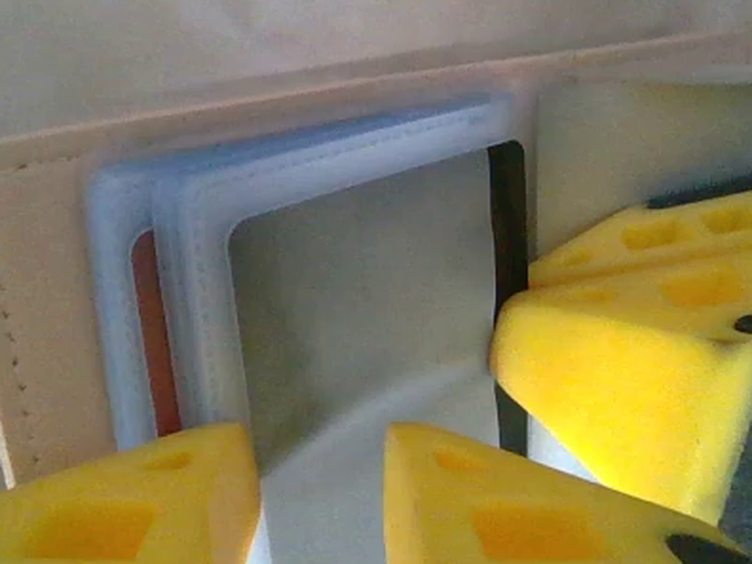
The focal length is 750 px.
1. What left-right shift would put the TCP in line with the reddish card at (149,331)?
1.9 centimeters to the left, approximately.
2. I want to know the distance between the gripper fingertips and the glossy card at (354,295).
The glossy card at (354,295) is 2.2 centimeters away.
